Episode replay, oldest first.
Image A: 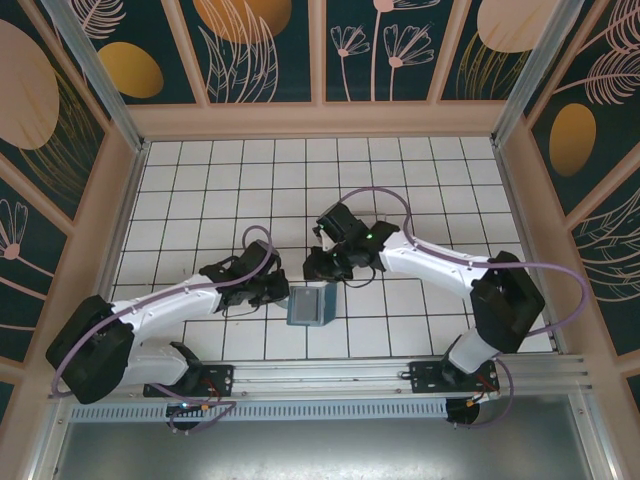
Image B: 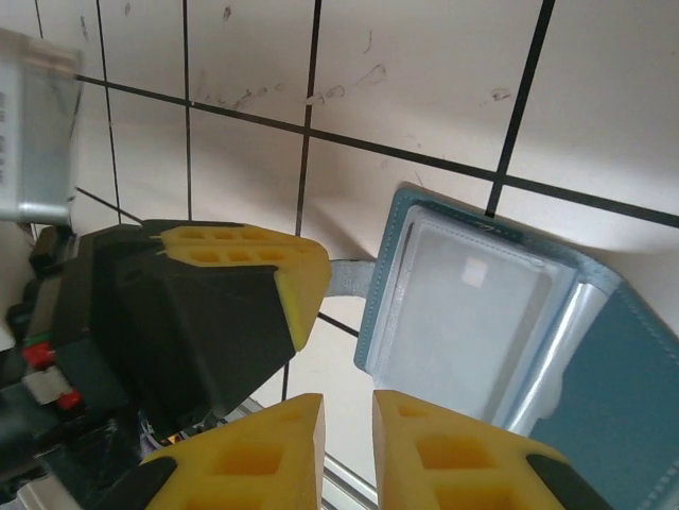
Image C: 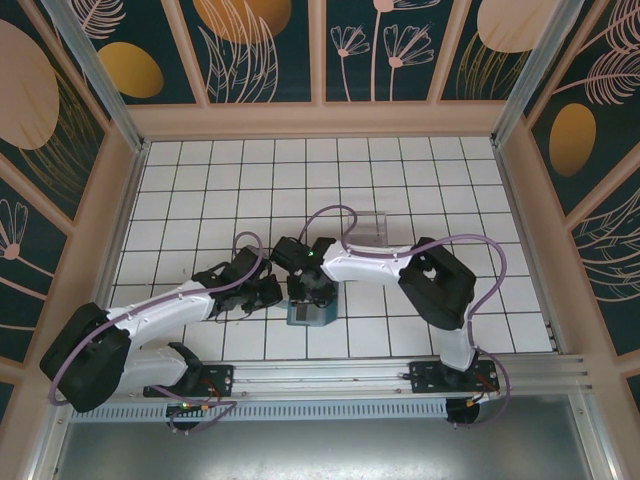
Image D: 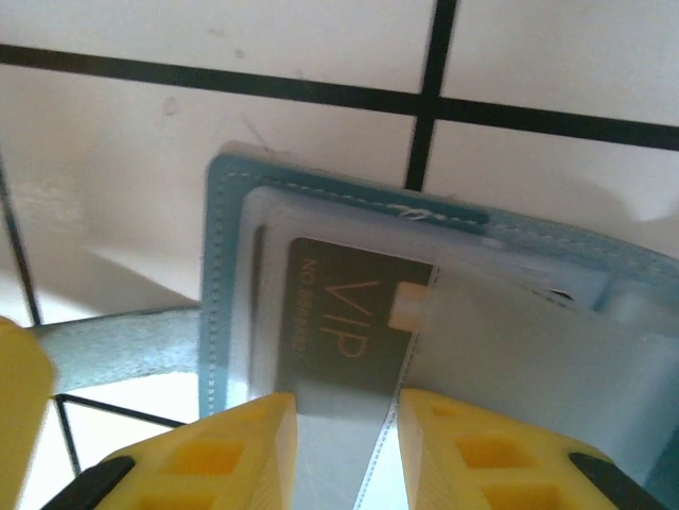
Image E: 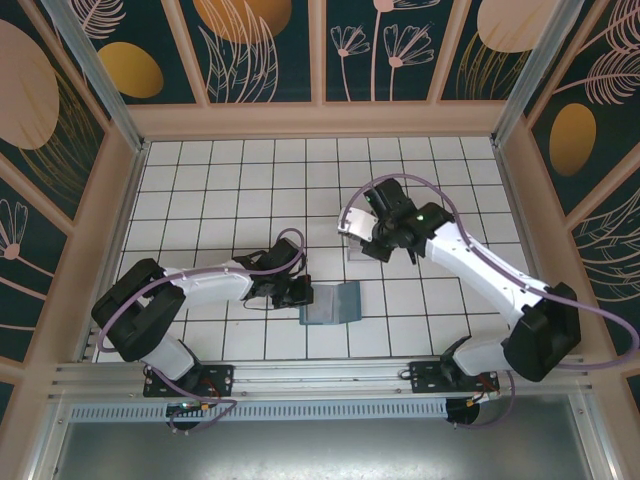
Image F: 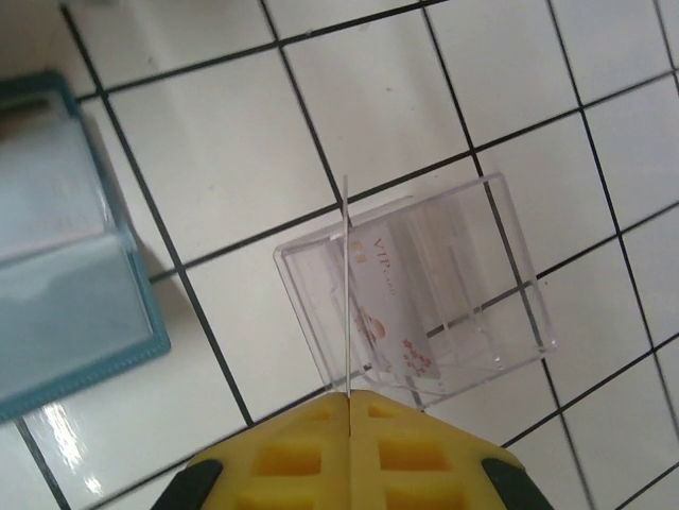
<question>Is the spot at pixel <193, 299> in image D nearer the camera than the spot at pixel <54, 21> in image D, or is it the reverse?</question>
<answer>The nearer one is the spot at pixel <54, 21> in image D.</answer>
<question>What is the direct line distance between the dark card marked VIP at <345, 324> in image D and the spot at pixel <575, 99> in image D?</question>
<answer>Approximately 2.3 inches.</answer>
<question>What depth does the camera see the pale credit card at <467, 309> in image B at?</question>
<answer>Looks like 7.0 inches.</answer>
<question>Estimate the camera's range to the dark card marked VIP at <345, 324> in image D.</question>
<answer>I'd say 3.3 inches.</answer>
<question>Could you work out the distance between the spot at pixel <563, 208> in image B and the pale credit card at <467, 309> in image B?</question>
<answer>approx 2.2 inches</answer>
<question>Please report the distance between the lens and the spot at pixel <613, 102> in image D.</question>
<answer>Approximately 2.8 inches.</answer>
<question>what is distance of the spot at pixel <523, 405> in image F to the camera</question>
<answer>I'd estimate 11.7 inches.</answer>
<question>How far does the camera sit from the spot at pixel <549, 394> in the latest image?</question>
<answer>Maybe 11.9 inches.</answer>
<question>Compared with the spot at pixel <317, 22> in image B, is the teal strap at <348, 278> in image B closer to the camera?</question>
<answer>no</answer>
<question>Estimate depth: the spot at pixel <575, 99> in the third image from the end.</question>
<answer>Approximately 2.8 inches.</answer>
